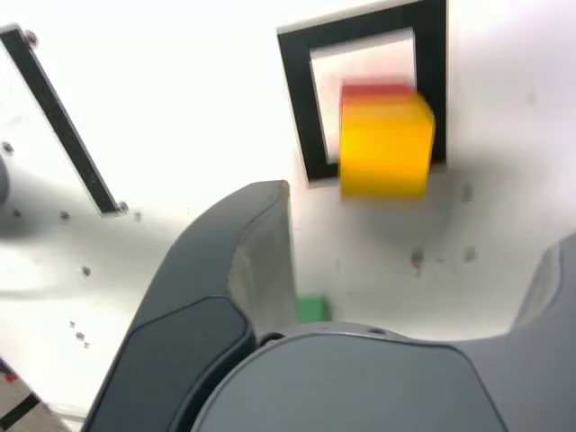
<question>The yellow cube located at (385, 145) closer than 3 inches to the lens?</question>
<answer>no</answer>
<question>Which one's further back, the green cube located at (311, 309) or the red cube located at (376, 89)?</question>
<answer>the green cube</answer>
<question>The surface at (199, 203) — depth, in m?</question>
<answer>about 0.290 metres</answer>
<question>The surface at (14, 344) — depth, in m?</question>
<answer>about 0.453 metres</answer>
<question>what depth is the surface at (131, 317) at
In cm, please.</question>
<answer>about 38.5 centimetres</answer>
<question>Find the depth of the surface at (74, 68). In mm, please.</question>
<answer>about 245 millimetres</answer>
